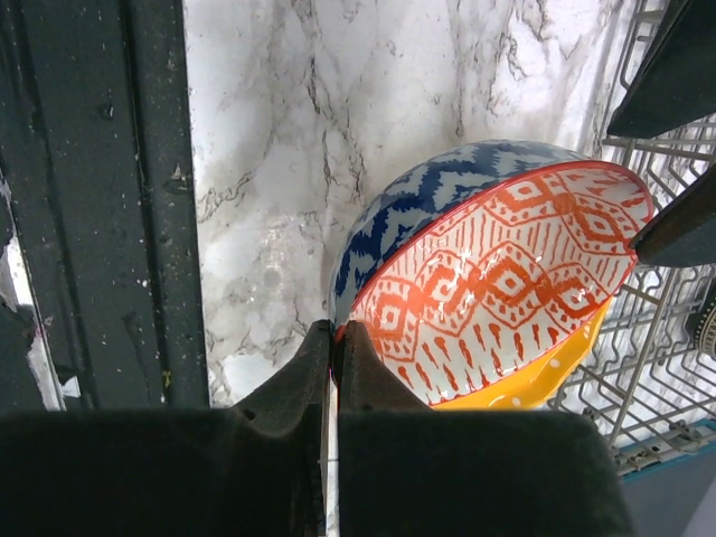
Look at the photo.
By my estimate, the point at column 646, row 72 is 126 millimetres from the camera.
In the real scene, the point at column 646, row 72 and the point at column 363, row 63 are separated by 166 millimetres, point to point.
Depth comparison of the point at column 686, row 376 and the point at column 363, row 63: the farther is the point at column 686, row 376.
Depth-wise, of the point at column 442, row 21 and the point at column 367, row 386, the nearer is the point at column 367, row 386.
The point at column 186, row 17 appears at a camera distance of 214 millimetres.
Taking depth into account, the point at column 367, row 386 and the point at column 487, row 294 are 114 millimetres apart.
The segment joining the point at column 186, row 17 and the point at column 442, row 21 has a length of 146 millimetres.
